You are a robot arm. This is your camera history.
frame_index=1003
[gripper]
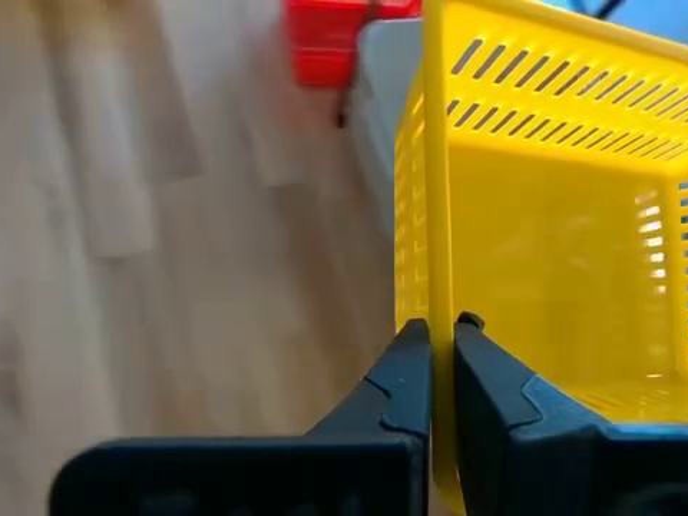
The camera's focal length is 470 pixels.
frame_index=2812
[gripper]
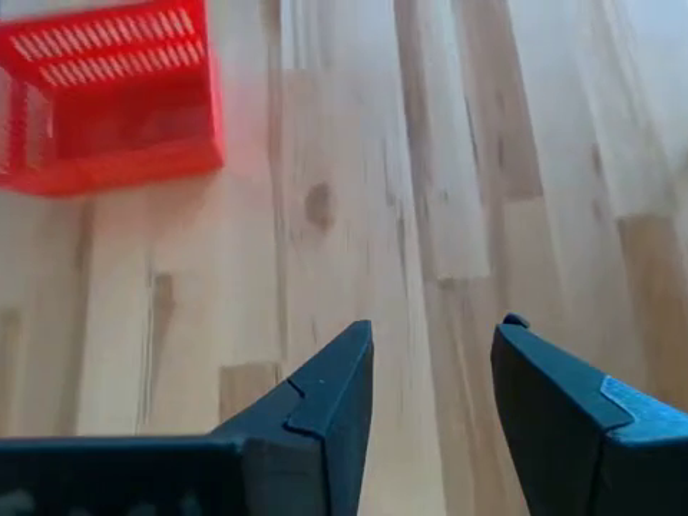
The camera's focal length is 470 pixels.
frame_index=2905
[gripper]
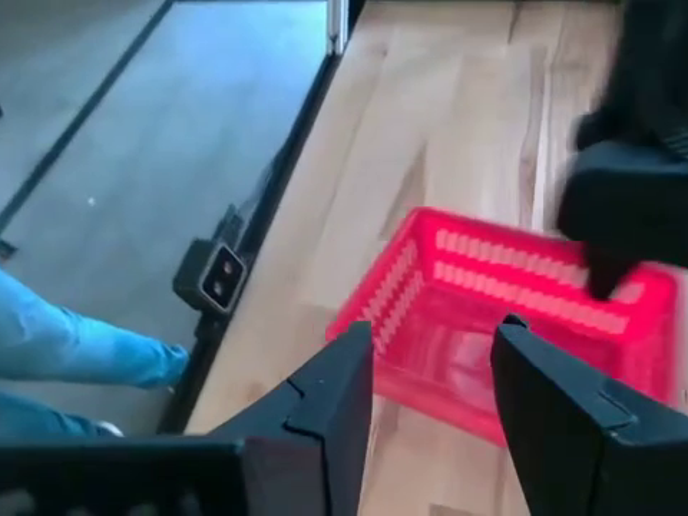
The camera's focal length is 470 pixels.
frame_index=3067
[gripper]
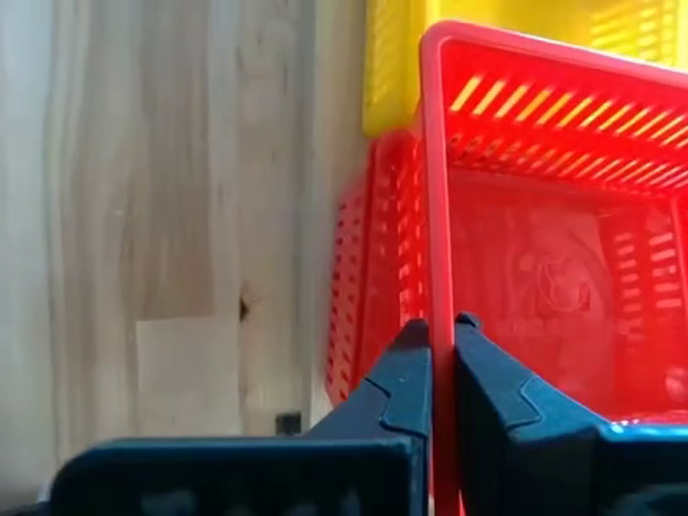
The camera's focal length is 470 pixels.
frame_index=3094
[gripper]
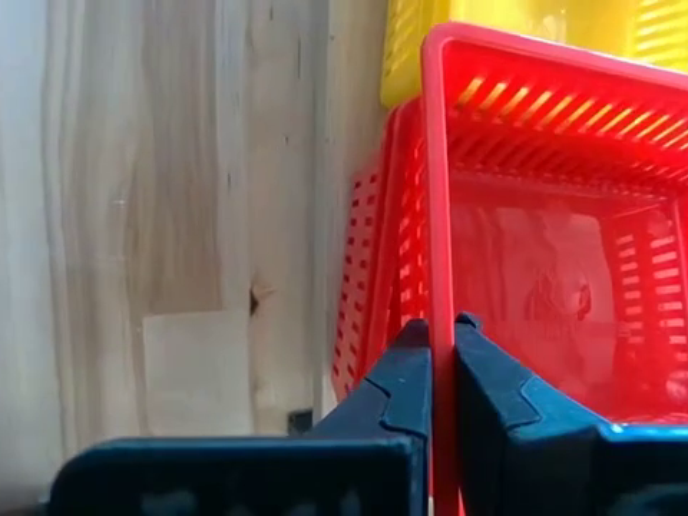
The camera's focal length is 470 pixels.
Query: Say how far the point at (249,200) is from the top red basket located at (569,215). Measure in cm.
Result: 14.5cm
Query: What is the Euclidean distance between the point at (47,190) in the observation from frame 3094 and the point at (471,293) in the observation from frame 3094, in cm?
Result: 17.1cm
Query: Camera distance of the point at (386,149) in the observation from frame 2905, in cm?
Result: 45.4cm
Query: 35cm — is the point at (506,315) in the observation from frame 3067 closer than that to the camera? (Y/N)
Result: Y
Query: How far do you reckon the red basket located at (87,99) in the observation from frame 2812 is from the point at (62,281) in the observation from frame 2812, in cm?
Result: 13.9cm
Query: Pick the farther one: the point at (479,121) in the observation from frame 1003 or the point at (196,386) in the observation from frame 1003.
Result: the point at (196,386) in the observation from frame 1003
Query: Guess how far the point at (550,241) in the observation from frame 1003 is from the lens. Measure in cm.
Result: 20.8cm
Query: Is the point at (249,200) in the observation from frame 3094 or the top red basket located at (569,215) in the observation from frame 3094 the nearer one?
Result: the top red basket located at (569,215) in the observation from frame 3094
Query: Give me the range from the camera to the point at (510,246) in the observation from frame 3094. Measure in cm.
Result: 18.5cm
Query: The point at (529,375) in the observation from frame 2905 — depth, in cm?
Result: 8.0cm
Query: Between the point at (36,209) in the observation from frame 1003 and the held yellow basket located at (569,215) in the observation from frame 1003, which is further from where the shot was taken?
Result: the point at (36,209) in the observation from frame 1003
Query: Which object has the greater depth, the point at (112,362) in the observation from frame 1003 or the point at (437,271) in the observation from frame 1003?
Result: the point at (112,362) in the observation from frame 1003
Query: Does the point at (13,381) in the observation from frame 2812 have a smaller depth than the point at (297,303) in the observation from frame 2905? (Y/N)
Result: Y
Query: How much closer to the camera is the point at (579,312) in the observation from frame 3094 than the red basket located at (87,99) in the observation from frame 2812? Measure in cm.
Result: 17.5cm
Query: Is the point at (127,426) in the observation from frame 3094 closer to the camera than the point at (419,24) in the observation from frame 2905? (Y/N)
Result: Y
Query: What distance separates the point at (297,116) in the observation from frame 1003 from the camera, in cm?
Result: 40.9cm
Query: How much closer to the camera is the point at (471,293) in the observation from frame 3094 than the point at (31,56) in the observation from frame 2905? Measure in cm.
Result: 220.1cm
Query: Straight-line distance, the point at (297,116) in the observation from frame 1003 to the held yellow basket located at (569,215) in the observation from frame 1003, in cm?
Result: 26.6cm
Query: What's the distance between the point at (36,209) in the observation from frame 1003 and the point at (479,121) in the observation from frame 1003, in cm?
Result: 30.6cm
